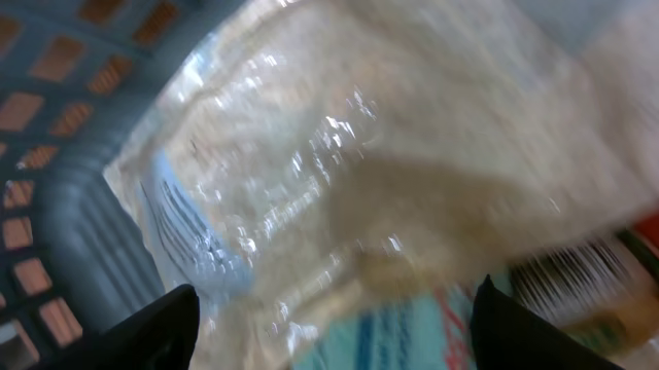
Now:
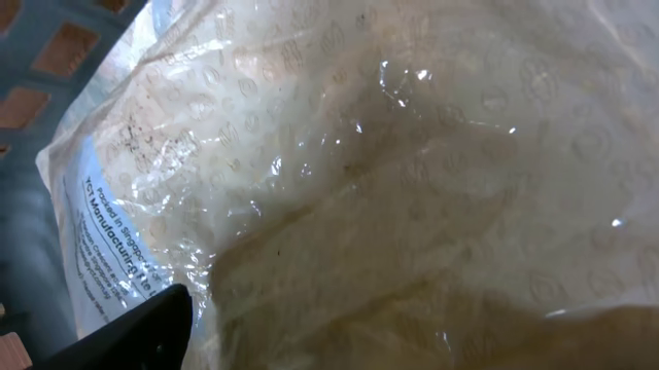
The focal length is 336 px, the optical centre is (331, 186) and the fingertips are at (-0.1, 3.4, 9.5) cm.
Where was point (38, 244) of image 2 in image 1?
[74, 228]
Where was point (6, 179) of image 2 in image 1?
[52, 176]
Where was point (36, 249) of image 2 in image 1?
[73, 233]
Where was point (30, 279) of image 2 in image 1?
[68, 256]
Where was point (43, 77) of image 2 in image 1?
[92, 96]
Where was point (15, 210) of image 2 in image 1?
[56, 201]
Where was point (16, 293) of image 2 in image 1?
[59, 268]
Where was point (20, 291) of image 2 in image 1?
[61, 266]
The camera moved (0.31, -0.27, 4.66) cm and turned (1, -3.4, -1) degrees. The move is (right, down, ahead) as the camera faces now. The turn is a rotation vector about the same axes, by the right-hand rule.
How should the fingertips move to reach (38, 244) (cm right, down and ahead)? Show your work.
Same point in image 1: (74, 228)
Lens distortion: small
Corrected for the turn = (74, 228) rotated by (-1, 3.4, 1) degrees = (103, 228)
Disparity in x = 103 - 38 = 65 px
Pixels from centre = 103 - 331 = -228 px
Depth = (focal length × move right - pixels from centre × move ahead) / disparity = (336 × 0.31 - (-228) × 4.66) / 65 = (104.16 - (-1062.48)) / 65 = 1166.64 / 65 = 17.9 cm
Right of the camera ≈ -15.8 cm
Down from the camera ≈ 3.1 cm
Offset = (right, down, depth) - fingertips = (-15.8, 3.1, 17.9) - (-0.1, 3.4, 9.5) = (-15.7, -0.3, 8.4) cm
Would the fingertips close on that exact spot? no
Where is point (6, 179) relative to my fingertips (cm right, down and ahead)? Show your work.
Same point in image 1: (52, 176)
Lens distortion: small
Corrected for the turn = (52, 176) rotated by (-1, 3.4, 1) degrees = (84, 178)
Disparity in x = 84 - 6 = 78 px
Pixels from centre = 84 - 331 = -247 px
Depth = (focal length × move right - pixels from centre × move ahead) / disparity = (336 × 0.31 - (-247) × 4.66) / 78 = (104.16 - (-1151.02)) / 78 = 1255.18 / 78 = 16.1 cm
Right of the camera ≈ -15.8 cm
Down from the camera ≈ -0.3 cm
Offset = (right, down, depth) - fingertips = (-15.8, -0.3, 16.1) - (-0.1, 3.4, 9.5) = (-15.7, -3.7, 6.6) cm
Would the fingertips close on that exact spot? no
